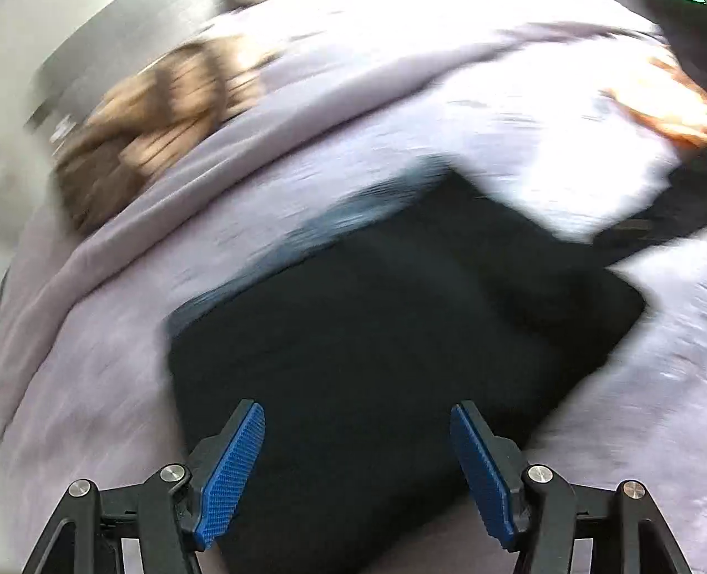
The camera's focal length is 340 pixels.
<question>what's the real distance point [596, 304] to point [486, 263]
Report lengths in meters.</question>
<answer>0.082 m</answer>
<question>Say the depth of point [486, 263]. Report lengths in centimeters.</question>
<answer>22.2 cm</answer>
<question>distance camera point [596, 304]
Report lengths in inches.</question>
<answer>7.0 in</answer>
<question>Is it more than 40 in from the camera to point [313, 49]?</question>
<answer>No</answer>
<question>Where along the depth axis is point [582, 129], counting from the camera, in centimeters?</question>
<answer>26.9 cm</answer>
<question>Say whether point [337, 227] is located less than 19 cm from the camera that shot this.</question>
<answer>No</answer>
